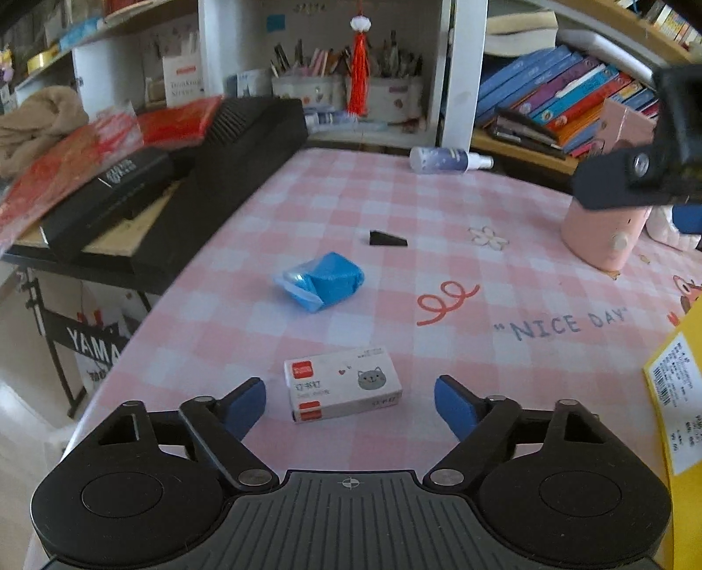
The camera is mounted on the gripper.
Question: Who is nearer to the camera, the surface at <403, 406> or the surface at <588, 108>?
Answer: the surface at <403, 406>

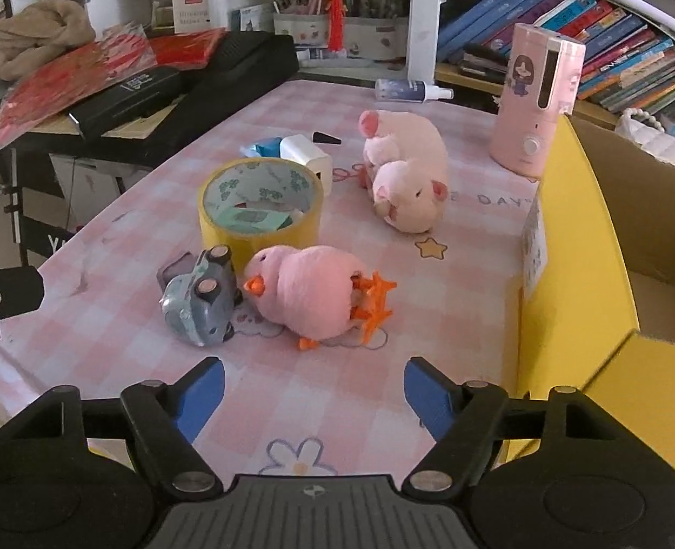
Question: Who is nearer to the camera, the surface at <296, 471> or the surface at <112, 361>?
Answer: the surface at <296, 471>

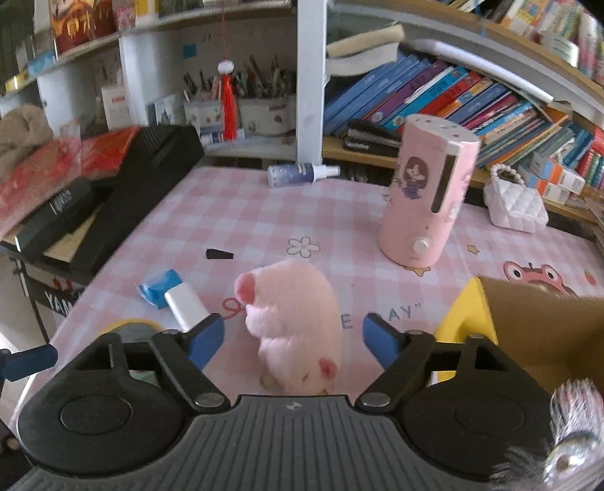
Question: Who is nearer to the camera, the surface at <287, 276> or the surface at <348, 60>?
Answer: the surface at <287, 276>

